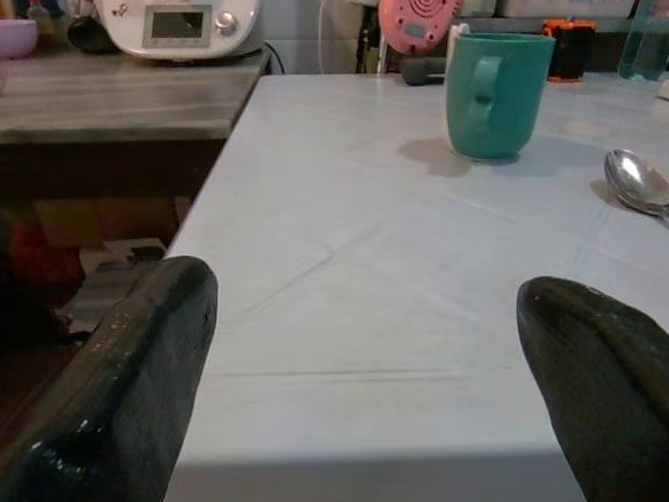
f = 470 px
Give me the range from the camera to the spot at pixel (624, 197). 31.9 centimeters
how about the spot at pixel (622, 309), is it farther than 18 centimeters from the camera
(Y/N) N
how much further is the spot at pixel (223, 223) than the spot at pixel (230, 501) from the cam 14.0 centimeters
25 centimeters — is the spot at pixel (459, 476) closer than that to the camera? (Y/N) Y
